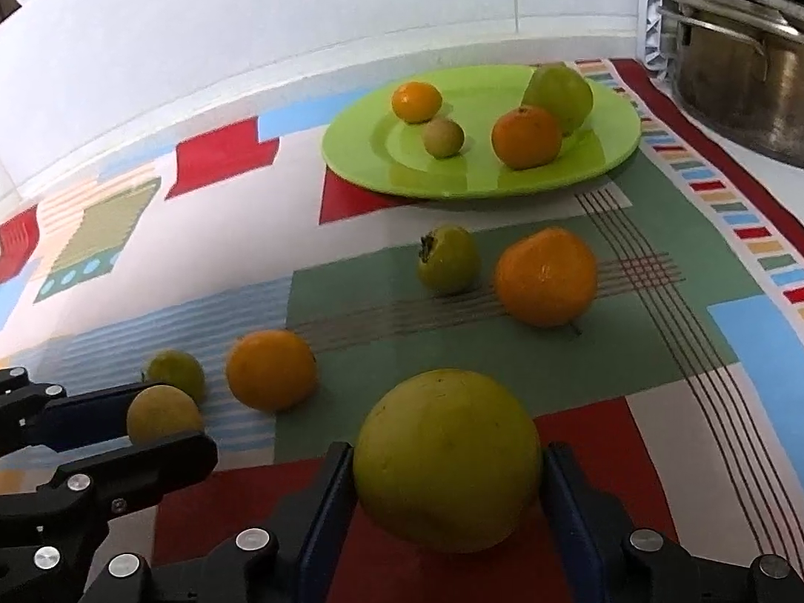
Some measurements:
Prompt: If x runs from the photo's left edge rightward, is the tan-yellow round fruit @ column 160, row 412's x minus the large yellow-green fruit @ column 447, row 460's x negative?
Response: Yes

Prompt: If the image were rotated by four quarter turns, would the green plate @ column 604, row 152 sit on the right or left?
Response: Right

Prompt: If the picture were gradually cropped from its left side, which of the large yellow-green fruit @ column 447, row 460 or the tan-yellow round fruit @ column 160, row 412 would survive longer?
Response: The large yellow-green fruit

